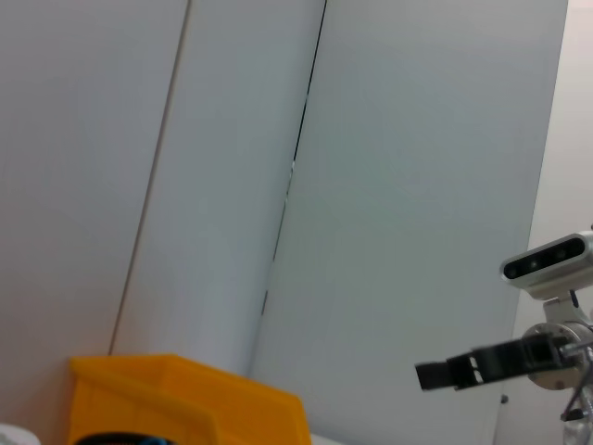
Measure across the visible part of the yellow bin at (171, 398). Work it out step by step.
True span ≈ 21.9 cm
Edges: (73, 400), (298, 400)
Span in the image = 298 − 73 = 225 px
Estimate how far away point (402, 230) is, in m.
0.91
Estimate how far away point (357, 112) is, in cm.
97.4
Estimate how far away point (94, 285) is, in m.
0.56
